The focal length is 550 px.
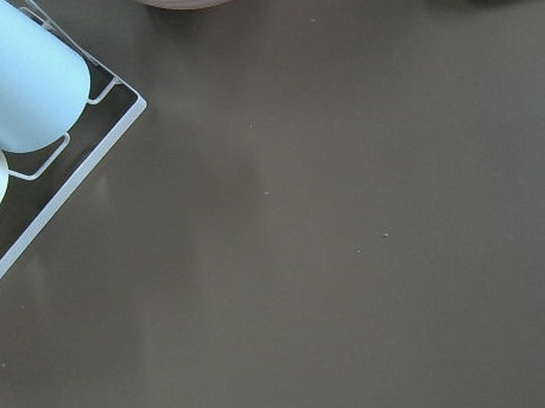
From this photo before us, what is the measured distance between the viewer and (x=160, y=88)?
430mm

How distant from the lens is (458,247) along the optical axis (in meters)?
0.37

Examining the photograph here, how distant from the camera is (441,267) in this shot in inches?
14.64

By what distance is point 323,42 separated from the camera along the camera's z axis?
418 millimetres

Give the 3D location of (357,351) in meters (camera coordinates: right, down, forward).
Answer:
(0.058, 0.100, 0.368)

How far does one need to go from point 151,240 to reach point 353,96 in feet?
0.59

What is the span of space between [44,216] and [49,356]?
0.334 ft

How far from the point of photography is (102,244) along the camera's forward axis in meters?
0.41

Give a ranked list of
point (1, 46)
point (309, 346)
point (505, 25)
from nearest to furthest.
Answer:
point (1, 46) → point (309, 346) → point (505, 25)

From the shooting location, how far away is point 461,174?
1.256 ft

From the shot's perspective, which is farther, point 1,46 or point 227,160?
point 227,160

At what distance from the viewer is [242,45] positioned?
0.43 m

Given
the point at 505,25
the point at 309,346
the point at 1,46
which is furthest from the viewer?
the point at 505,25

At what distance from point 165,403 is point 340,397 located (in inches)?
4.72

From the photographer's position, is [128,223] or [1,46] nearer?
[1,46]

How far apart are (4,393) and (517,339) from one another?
0.36 meters

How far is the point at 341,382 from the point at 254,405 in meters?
0.06

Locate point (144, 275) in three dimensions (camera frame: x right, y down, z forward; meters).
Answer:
(-0.092, 0.052, 0.401)

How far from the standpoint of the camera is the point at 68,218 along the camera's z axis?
41.8 cm

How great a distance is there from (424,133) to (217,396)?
23.4 cm

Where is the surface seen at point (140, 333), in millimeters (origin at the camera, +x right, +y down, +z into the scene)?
(-93, 92, 392)

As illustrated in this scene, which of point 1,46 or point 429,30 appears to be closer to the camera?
point 1,46

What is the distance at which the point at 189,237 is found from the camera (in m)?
0.40
